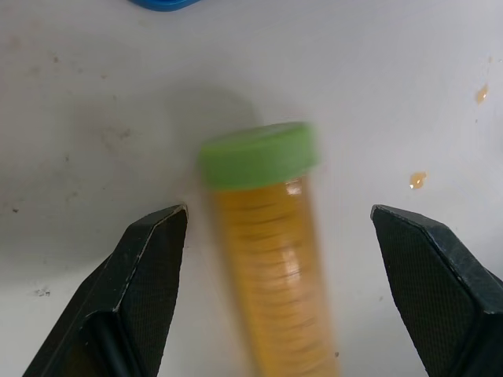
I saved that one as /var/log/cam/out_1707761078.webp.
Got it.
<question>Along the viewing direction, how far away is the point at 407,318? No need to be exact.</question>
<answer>81 millimeters</answer>
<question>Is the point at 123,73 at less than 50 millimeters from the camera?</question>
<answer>no</answer>
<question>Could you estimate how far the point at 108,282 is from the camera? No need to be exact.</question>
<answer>62 millimeters</answer>
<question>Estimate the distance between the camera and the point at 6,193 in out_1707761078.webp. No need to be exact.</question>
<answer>86 millimeters</answer>
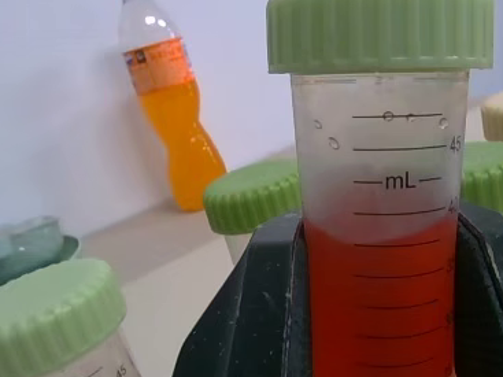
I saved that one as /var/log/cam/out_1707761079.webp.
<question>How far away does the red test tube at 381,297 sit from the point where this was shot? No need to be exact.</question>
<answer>77 millimeters</answer>
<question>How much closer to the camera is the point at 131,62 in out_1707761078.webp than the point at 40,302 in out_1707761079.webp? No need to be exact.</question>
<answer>34 millimeters</answer>
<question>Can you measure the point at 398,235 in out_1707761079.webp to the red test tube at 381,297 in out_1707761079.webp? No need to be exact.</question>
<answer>10 millimeters</answer>
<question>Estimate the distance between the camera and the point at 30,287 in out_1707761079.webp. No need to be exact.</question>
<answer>137 millimeters</answer>
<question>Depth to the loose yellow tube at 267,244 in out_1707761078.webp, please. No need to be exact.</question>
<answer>107 millimeters</answer>
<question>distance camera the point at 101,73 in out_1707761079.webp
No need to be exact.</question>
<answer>614 millimeters</answer>
